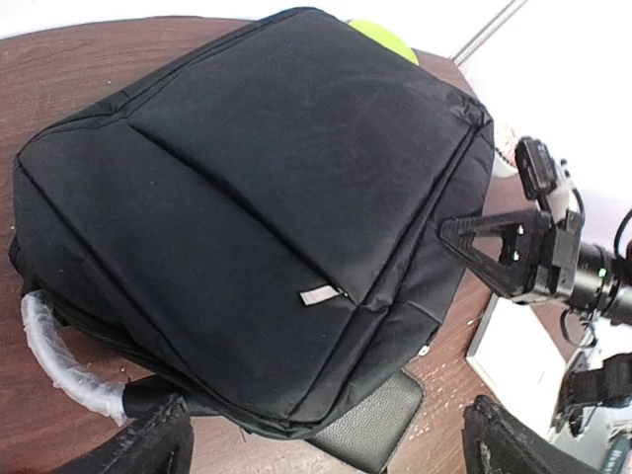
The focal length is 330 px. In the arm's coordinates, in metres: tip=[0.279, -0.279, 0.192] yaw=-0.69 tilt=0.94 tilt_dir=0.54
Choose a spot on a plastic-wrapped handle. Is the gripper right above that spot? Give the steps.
Plastic-wrapped handle: at (102, 397)
Going straight down, the gripper lands at: (266, 406)
Gap right in the picture ≈ -0.090 m
Gap up in the picture ≈ -0.008 m (as if seen from straight overhead; perspective puts the point's pixel above the landing spot)
Picture right, in the arm's axes = (cos(yaw), sin(yaw)) = (cos(-0.69), sin(-0.69)) = (0.771, -0.637)
Picture up, in the arm's axes = (-sin(yaw), cos(yaw)) = (0.637, 0.771)
Move = gap right · picture right + gap up · picture up = -0.090 · (0.771, -0.637) + (-0.008) · (0.637, 0.771) = (-0.074, 0.051) m
Target = tip + move = (0.279, -0.279) + (-0.074, 0.051) = (0.205, -0.228) m
Length of the move = √((-0.074)² + 0.051²) = 0.090 m
Lined up (within 0.02 m)? 0.090 ≥ 0.02, so no
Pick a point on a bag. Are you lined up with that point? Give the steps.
Bag: at (231, 219)
Going straight down, the gripper lands at: (266, 406)
Gap right in the picture ≈ -0.026 m
Gap up in the picture ≈ 0.111 m
Picture right, in the arm's axes = (cos(yaw), sin(yaw)) = (cos(-0.69), sin(-0.69)) = (0.771, -0.637)
Picture up, in the arm's axes = (-sin(yaw), cos(yaw)) = (0.637, 0.771)
Move = gap right · picture right + gap up · picture up = -0.026 · (0.771, -0.637) + 0.111 · (0.637, 0.771) = (0.051, 0.102) m
Target = tip + move = (0.279, -0.279) + (0.051, 0.102) = (0.330, -0.177) m
Length of the move = √(0.051² + 0.102²) = 0.114 m
Lined up (within 0.02 m)? 0.114 ≥ 0.02, so no
